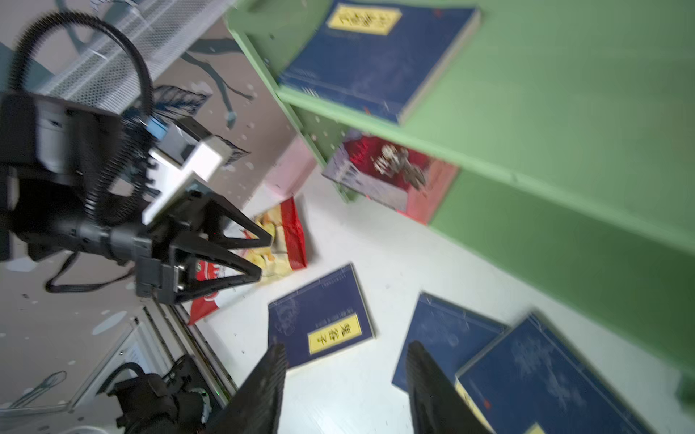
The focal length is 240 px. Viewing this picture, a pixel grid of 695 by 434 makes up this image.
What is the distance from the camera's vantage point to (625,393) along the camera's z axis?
0.278 metres

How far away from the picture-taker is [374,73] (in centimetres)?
23.9

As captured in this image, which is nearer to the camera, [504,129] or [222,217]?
[504,129]

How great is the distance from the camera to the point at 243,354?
0.465 m

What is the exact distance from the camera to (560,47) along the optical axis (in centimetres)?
18.4

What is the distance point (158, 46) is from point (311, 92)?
14.57 inches

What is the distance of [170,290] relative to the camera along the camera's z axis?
0.214 metres

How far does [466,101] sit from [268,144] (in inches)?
24.70

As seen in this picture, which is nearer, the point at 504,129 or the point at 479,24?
the point at 504,129

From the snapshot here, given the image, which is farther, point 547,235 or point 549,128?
point 547,235

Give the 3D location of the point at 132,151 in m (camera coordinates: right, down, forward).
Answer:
(-0.182, -0.050, 0.207)

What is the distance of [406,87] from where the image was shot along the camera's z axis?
21.7 cm

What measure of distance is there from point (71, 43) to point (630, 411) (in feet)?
2.914

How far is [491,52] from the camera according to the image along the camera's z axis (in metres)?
0.208

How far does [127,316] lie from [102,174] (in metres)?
0.565

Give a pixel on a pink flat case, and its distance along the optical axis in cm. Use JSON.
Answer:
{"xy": [290, 169], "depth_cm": 60.7}

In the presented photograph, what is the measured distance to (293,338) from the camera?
42.7 centimetres

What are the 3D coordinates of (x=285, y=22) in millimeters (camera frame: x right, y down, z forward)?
(-72, -213, 290)
